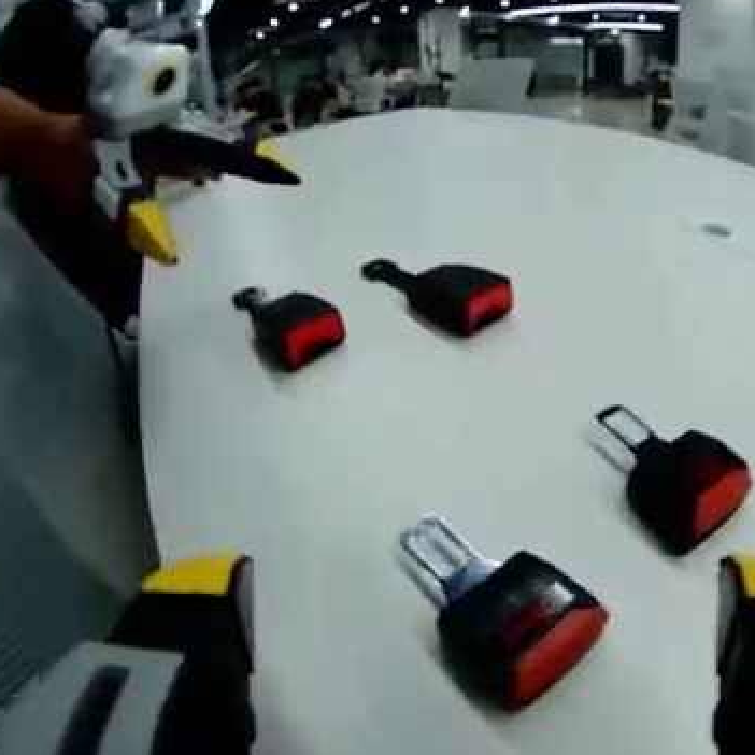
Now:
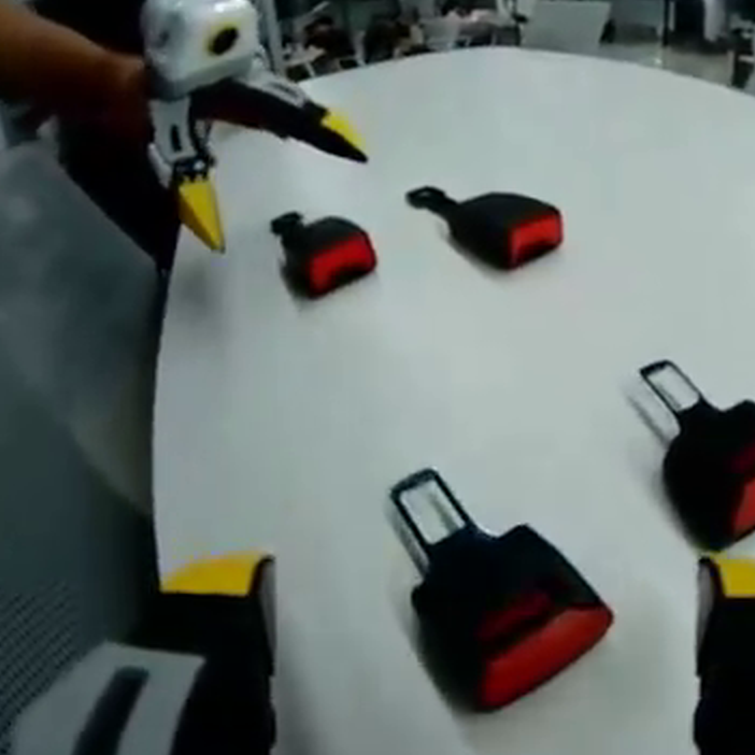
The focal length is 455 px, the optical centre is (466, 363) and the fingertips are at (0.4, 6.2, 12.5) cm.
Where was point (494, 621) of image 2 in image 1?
[514, 628]
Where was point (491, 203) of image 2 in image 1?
[444, 274]
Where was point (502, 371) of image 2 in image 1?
[474, 427]
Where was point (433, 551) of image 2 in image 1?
[446, 584]
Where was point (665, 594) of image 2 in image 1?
[645, 595]
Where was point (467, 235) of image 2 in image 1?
[425, 306]
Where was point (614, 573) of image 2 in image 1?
[599, 583]
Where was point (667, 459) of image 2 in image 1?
[629, 485]
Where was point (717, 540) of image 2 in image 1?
[680, 546]
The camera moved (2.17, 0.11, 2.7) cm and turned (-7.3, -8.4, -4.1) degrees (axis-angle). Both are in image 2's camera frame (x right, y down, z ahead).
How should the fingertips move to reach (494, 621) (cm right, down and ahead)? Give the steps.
In image 1: (514, 628)
Lens distortion: significant, but it mostly cancels in the depth
Without the rotation = (514, 628) rotated by (7.3, 8.4, 4.1) degrees = (561, 565)
Parallax in x = 561 − 494 = 67 px
Pixels from centre = 561 − 466 = 95 px
Depth = (focal length × move right − pixels from centre × move ahead) / parallax = (455 × 2.17 − 95 × 2.7) / 67 = (987.35 − 256.5) / 67 = 730.85 / 67 = 10.9 cm
Right of the camera ≈ 0.7 cm
Down from the camera ≈ 7.0 cm
From the fingertips = (right, down, depth) − fingertips = (0.7, 7.0, 10.9) − (0.4, 6.2, 12.5) = (0.3, 0.8, -1.6) cm
Between the fingers? yes
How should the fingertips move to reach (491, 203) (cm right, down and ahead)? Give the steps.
In image 1: (444, 274)
Lens distortion: small
Without the rotation = (444, 274) rotated by (7.3, 8.4, 4.1) degrees = (520, 212)
Parallax in x = 520 − 491 = 29 px
Pixels from centre = 520 − 466 = 54 px
Depth = (focal length × move right − pixels from centre × move ahead) / parallax = (455 × 2.17 − 54 × 2.7) / 29 = (987.35 − 145.8) / 29 = 841.55 / 29 = 29.0 cm
Right of the camera ≈ 1.7 cm
Down from the camera ≈ -10.7 cm
From the fingertips = (right, down, depth) − fingertips = (1.7, -10.7, 29.0) − (0.4, 6.2, 12.5) = (1.3, -16.9, 16.5) cm
Between the fingers? no
